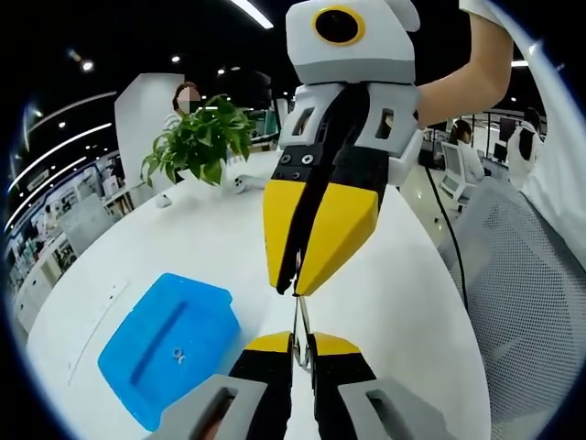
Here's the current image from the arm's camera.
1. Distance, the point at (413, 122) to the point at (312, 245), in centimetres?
7.6 centimetres
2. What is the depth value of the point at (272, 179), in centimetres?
8.8 centimetres
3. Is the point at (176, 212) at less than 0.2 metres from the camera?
No
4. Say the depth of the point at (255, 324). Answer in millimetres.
203 millimetres
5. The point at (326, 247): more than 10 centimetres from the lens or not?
No
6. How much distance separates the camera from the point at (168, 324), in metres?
0.191 metres
